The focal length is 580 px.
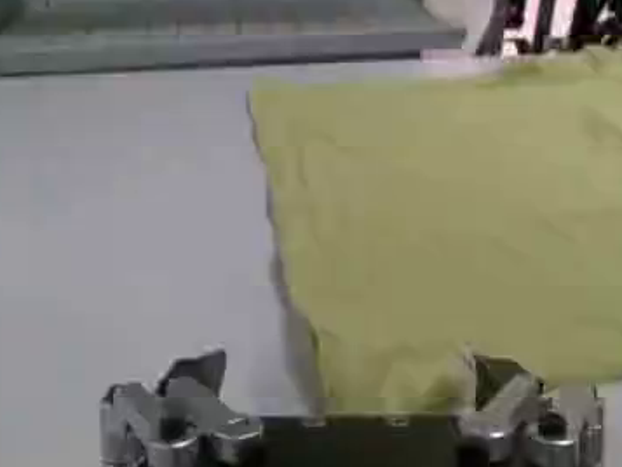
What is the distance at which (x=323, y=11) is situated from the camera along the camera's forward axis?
1196 mm

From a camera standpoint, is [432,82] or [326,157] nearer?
[326,157]

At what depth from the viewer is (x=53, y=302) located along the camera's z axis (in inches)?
10.95

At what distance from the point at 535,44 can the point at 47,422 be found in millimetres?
1233

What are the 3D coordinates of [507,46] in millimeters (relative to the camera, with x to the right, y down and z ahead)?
(459, -436, 1326)

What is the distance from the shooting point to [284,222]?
0.34m

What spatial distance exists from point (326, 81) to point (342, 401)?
0.42 meters

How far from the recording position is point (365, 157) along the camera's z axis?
41.3cm

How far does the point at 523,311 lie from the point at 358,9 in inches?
42.37

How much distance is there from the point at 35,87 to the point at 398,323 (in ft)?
1.62

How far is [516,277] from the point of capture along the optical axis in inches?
11.26

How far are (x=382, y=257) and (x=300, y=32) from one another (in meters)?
0.85

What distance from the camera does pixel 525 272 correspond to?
0.29m

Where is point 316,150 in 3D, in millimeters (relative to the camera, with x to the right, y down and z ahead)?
(4, -61, 426)

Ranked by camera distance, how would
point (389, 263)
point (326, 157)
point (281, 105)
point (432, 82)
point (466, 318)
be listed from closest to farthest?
1. point (466, 318)
2. point (389, 263)
3. point (326, 157)
4. point (281, 105)
5. point (432, 82)

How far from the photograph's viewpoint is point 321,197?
361 mm

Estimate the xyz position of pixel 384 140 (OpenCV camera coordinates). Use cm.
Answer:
(5.7, -7.2, 44.2)

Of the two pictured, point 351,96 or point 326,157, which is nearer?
point 326,157

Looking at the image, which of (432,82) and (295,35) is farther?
(295,35)

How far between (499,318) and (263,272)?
0.382ft

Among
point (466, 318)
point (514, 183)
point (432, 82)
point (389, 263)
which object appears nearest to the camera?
point (466, 318)

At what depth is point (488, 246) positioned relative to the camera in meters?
0.31

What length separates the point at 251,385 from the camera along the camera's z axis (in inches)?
9.00
